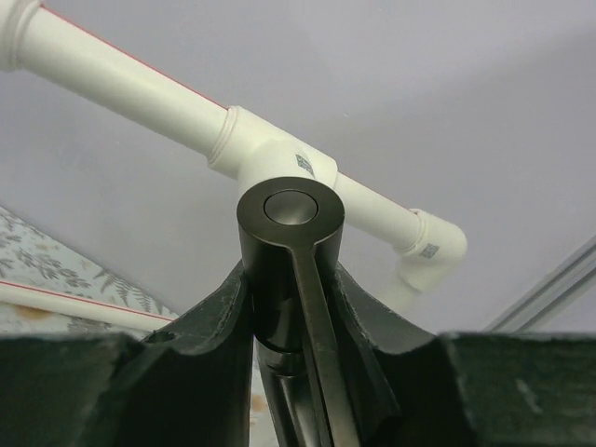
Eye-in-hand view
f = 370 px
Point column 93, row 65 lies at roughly 14.8 centimetres from the camera.
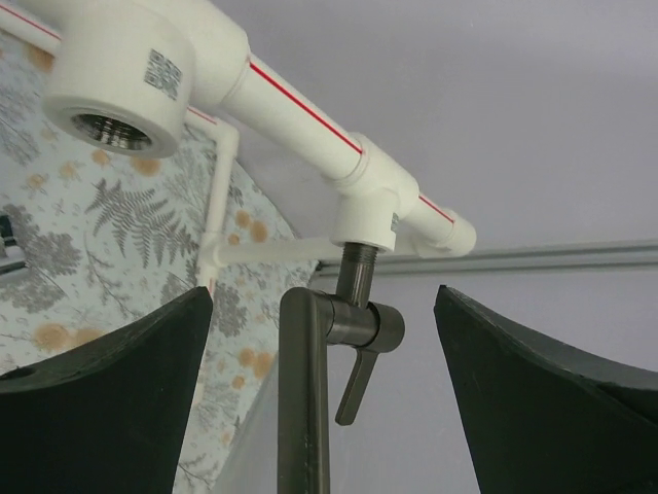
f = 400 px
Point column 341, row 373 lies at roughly 67.1 centimetres from the camera.
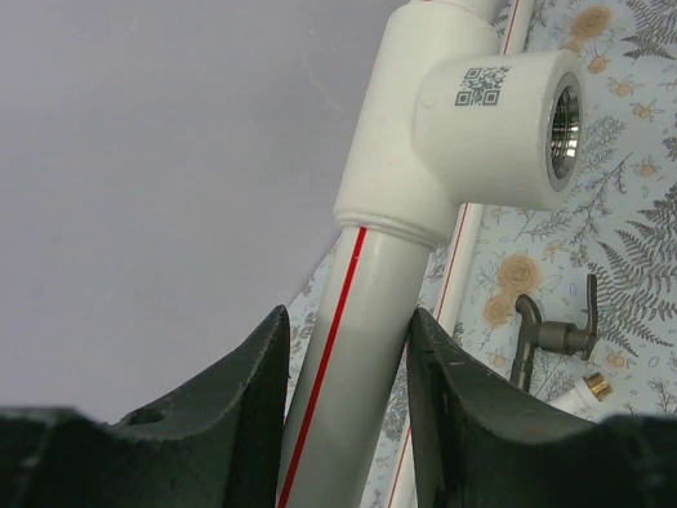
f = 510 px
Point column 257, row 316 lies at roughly 69.3 centimetres from the camera.
